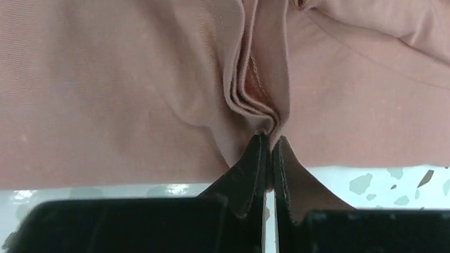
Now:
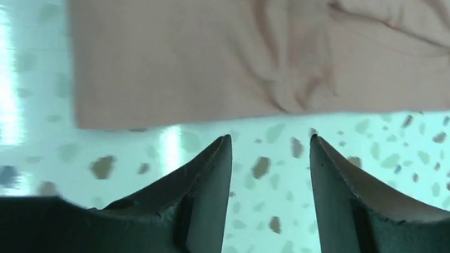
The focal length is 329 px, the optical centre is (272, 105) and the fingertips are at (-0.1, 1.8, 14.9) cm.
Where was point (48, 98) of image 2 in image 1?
out of view
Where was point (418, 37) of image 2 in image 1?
out of view
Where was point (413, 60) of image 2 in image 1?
[441, 95]
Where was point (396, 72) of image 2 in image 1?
[414, 112]
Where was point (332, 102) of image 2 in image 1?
[317, 151]
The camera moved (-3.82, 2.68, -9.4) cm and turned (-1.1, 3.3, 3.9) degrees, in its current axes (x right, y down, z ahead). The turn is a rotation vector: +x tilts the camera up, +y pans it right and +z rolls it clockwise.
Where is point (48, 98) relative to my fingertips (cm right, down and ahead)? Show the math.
Match in image 1: out of view, so can't triangulate
Depth by eye ~ 21.9 cm
Right of the camera ~ -15.2 cm
Down from the camera ~ -0.4 cm
Offset = (right, down, depth) - fingertips = (-15.2, -0.4, 21.9) - (-0.1, 1.8, 14.9) = (-15.1, -2.2, 7.0) cm
Would closing now pinch that exact spot? no
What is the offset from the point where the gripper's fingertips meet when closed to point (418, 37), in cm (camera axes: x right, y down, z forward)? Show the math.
Match in image 1: out of view, so can't triangulate
Depth by eye ~ 32.2 cm
Right of the camera = (x - centre x) * depth / focal length = (418 - 272) * 32.2 / 329 = 14.3 cm
Down from the camera = (y - centre y) * depth / focal length = (37 - 105) * 32.2 / 329 = -6.7 cm
Offset = (right, down, depth) - fingertips = (14.3, -6.7, 32.2) - (-0.1, 1.8, 14.9) = (14.4, -8.5, 17.3) cm
Would closing now pinch that exact spot? no
